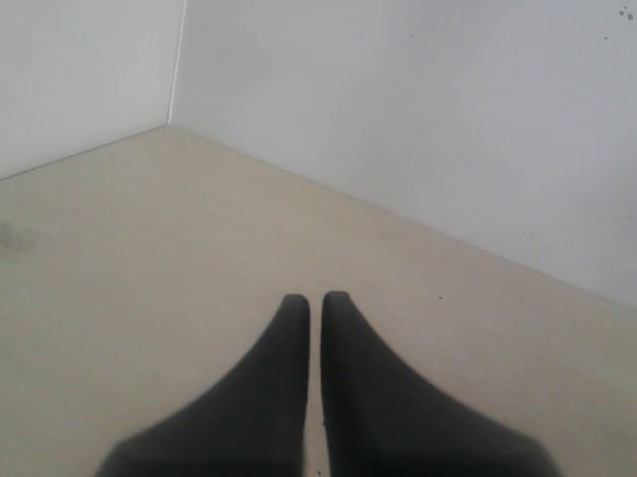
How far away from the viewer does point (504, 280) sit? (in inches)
Estimated at 23.8 in.
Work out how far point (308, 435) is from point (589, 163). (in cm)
The distance is about 45.8 cm.
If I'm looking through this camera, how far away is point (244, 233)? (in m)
0.535 m, roughly.
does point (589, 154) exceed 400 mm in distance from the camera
yes
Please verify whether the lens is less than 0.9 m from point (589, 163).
yes
